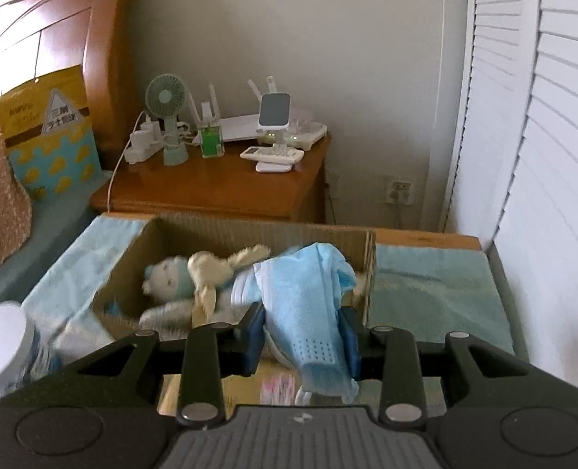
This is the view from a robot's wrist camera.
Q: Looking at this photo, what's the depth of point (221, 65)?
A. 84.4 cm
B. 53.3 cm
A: A
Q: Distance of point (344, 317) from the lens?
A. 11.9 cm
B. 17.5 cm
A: A
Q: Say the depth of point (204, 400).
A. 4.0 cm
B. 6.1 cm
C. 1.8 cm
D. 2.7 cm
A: B
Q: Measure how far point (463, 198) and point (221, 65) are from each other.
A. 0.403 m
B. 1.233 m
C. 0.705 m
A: C
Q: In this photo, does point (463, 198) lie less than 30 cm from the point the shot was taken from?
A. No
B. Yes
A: A
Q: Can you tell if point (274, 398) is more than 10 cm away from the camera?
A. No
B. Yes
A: B
